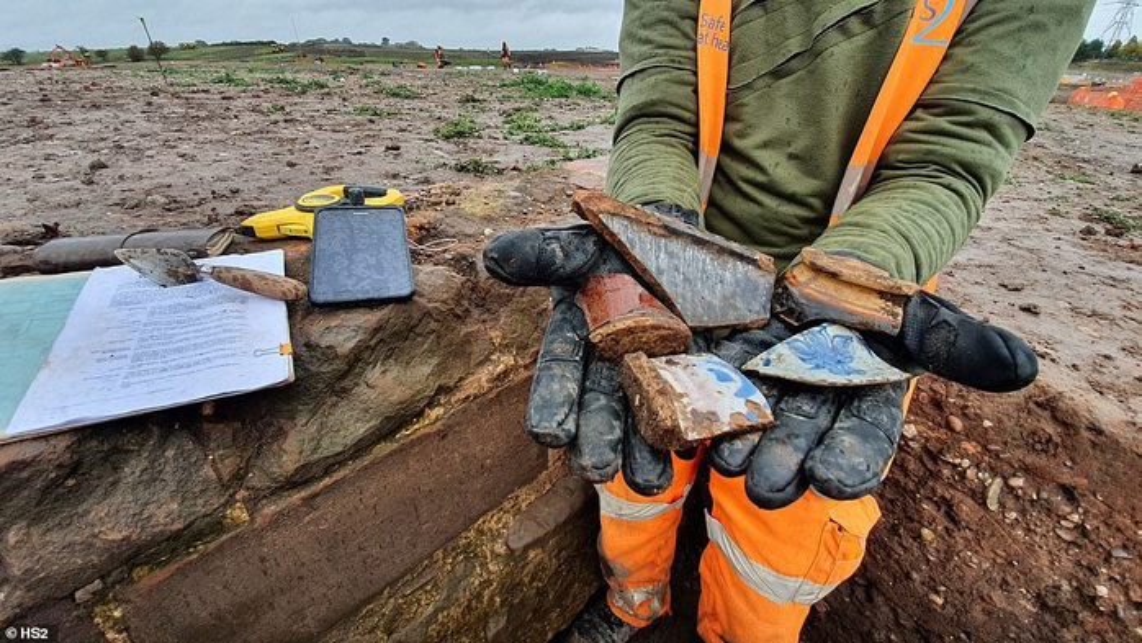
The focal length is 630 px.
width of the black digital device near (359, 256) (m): 0.091
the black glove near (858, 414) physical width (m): 0.116
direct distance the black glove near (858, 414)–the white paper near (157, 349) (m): 0.507
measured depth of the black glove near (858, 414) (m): 0.409
